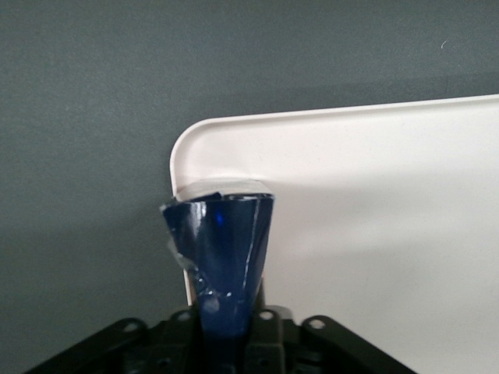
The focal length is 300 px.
Q1. how far to strafe and how far to raise or lower to aim at the pale tray at (374, 202)
(in millimetres) No need to be exact. Number only. Positive means right and up.
A1. [83, 43]

Q2. From fingertips to the blue box at (224, 238), what's the distance? (in millimetres) No need to be exact. Number only.
A2. 62

Q3. Compute the distance along the gripper's forward axis from the finger tips to the pale tray at (374, 202). (in millimetres) No need to be exact. Number only.
A3. 17

